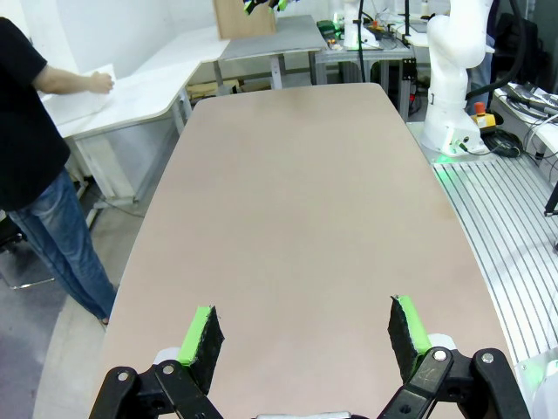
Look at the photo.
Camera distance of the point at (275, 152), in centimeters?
72.3 centimeters
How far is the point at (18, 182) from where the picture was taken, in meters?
0.755 meters
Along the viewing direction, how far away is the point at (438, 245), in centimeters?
47.9 centimeters
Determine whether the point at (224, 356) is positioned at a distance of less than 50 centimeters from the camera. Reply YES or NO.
YES
